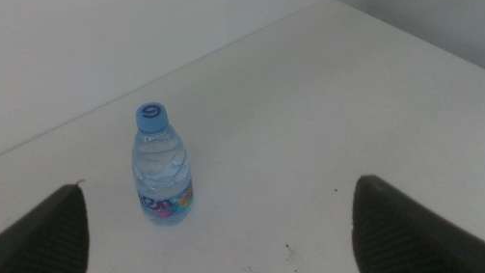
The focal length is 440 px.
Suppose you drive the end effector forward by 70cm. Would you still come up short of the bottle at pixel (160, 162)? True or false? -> False.
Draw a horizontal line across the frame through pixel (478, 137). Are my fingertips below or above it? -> Below.
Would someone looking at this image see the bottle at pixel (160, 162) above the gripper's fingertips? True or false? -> True.
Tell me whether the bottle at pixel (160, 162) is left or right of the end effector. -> Left.
